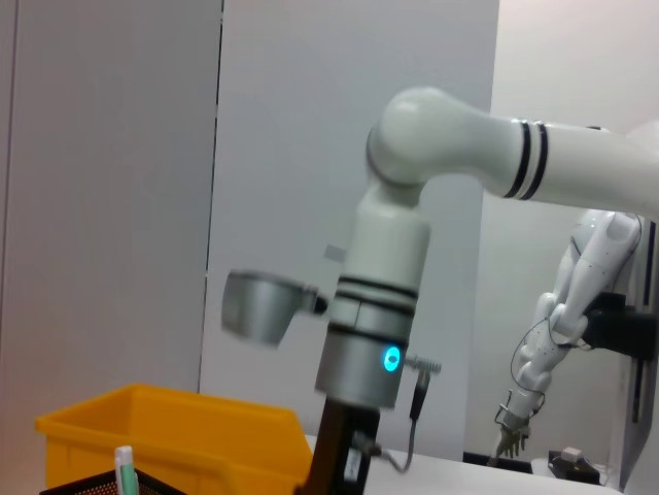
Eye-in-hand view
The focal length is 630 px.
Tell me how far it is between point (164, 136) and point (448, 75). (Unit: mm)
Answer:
393
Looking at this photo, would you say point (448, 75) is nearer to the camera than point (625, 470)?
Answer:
Yes.
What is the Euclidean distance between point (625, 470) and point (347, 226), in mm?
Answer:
1470
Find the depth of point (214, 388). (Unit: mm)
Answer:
968
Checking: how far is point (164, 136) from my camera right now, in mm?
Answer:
804
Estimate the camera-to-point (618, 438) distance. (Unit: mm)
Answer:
1950
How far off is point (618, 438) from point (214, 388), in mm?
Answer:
1502
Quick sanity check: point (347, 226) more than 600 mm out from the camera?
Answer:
Yes.
